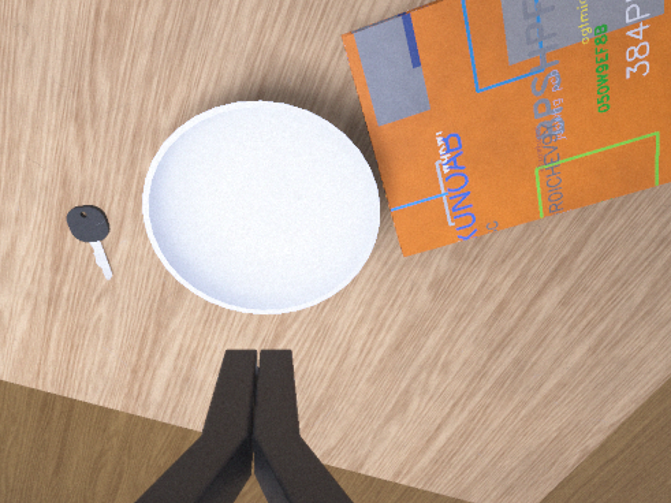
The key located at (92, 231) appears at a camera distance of 0.270 m.
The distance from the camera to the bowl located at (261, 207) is 0.269 m.
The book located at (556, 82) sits 0.238 m from the camera.
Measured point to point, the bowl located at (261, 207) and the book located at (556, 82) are 0.166 m apart.
